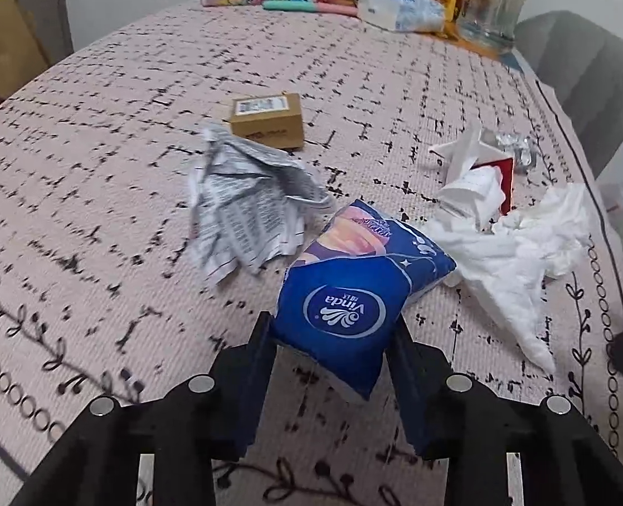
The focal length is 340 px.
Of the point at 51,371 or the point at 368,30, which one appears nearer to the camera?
the point at 51,371

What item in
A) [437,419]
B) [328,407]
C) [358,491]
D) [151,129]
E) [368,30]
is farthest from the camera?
[368,30]

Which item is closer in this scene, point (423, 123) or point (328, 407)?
point (328, 407)

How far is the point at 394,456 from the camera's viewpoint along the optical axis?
0.390 ft

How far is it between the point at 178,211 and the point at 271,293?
75 millimetres

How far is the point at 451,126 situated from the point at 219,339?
260 millimetres

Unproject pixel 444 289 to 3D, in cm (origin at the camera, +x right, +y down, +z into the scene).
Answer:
(7.0, 2.0, 17.0)

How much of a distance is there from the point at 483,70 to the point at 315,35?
24.6 centimetres

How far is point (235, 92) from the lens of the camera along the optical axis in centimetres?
27.2

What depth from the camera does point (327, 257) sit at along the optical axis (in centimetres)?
12.3

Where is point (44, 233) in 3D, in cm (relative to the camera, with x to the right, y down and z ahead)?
(-16.6, -0.9, 16.5)

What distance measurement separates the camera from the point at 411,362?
8.9cm

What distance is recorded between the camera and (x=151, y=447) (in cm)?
6.7

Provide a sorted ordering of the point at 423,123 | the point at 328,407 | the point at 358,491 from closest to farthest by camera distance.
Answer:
the point at 358,491
the point at 328,407
the point at 423,123

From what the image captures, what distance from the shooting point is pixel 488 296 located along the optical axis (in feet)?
0.45

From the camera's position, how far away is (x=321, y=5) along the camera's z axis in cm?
46.3

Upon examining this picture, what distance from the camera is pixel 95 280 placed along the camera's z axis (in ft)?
0.50

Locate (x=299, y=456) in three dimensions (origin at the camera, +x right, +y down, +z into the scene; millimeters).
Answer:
(-6, 80, 118)

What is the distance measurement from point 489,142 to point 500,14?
0.44 metres

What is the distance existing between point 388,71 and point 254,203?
27.9 centimetres

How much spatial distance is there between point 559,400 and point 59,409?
184 millimetres

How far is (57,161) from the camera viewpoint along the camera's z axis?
20.3 centimetres

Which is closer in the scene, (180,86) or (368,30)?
(180,86)
